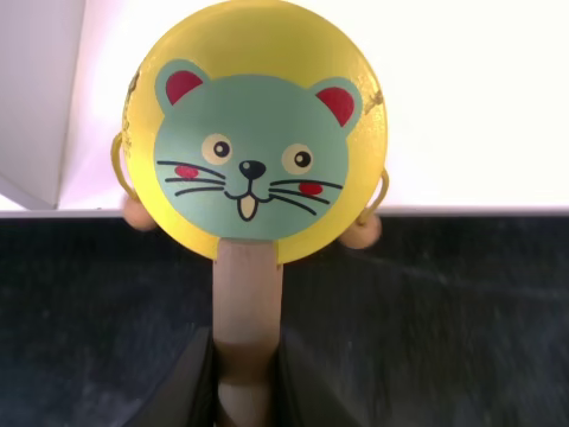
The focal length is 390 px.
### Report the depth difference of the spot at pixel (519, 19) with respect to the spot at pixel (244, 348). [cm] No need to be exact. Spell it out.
sixteen centimetres

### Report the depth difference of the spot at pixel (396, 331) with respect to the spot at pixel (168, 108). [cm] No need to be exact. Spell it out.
twenty centimetres

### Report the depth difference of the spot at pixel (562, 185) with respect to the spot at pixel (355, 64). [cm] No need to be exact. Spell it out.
fourteen centimetres

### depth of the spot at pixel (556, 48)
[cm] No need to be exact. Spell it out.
twenty-four centimetres

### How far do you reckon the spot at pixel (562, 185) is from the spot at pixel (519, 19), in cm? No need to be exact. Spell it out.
ten centimetres

